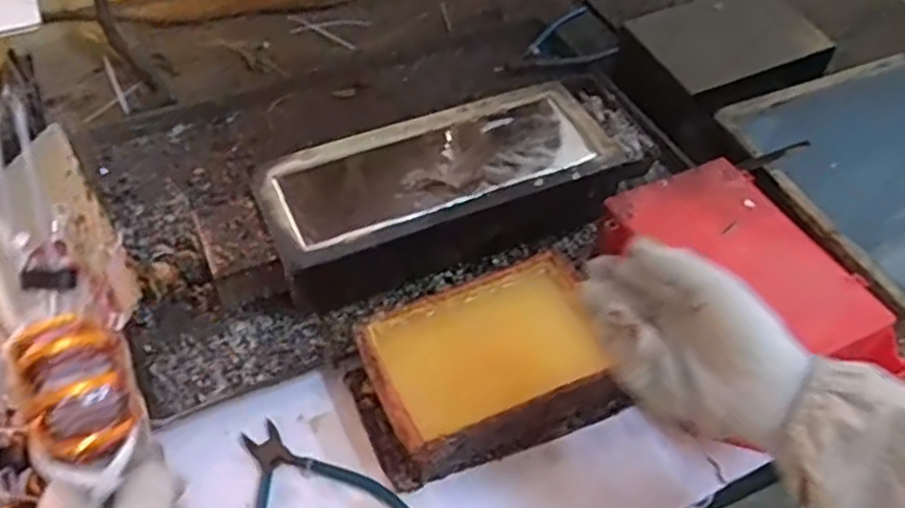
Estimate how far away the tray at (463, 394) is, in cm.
63.6
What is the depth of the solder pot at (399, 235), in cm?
75.8
